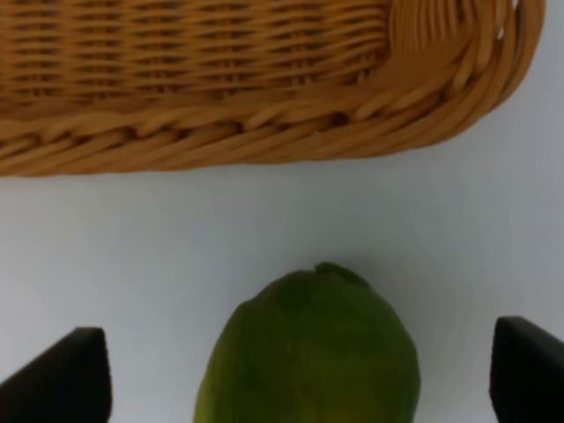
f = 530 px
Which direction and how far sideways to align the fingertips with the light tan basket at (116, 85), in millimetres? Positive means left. 66
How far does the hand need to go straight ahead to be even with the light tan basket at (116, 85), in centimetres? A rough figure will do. 11
